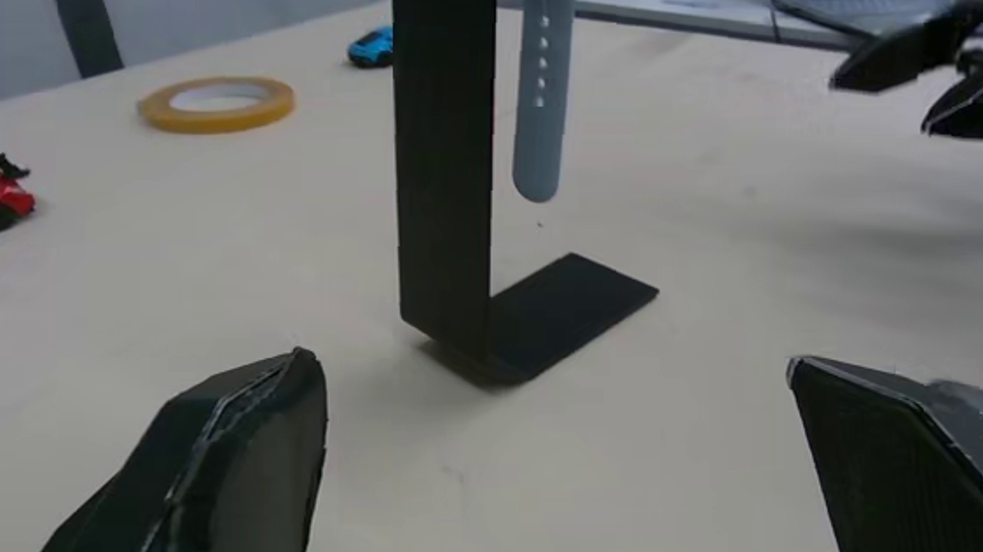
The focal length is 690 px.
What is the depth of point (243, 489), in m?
0.064
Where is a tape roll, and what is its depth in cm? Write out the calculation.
Pixel: (173, 110)
Opposite edges: (138, 105), (294, 105)
Size in pixels = 294 - 138 = 156 px
Actual size: about 12.1 cm
Depth = focal length * actual size / size in pixels = 690 * 12.1 / 156 = 53.5 cm
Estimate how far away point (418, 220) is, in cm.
24.5
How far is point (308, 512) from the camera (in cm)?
8.9
